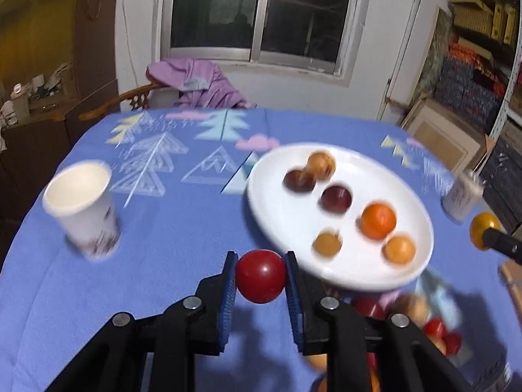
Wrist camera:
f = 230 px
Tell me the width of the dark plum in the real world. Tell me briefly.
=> Approximately 3.8cm.
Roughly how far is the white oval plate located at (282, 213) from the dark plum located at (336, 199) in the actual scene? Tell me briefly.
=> Somewhere around 6.8cm.
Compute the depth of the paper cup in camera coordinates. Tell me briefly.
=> 15.3cm from the camera.
